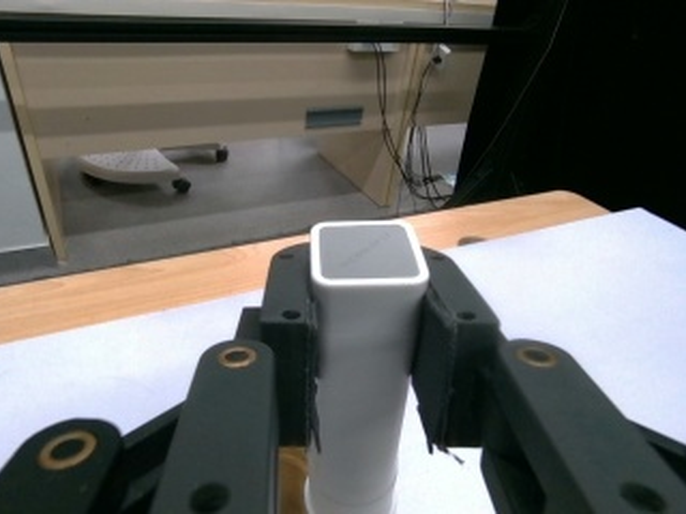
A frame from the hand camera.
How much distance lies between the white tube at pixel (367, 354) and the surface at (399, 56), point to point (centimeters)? roughly 157 cm
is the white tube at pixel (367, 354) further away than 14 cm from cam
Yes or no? no
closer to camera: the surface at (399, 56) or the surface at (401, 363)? the surface at (401, 363)
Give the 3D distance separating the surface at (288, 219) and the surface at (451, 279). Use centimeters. roughly 159 cm
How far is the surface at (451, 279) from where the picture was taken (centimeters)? roughly 9 cm
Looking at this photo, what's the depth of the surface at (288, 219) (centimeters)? roughly 167 cm
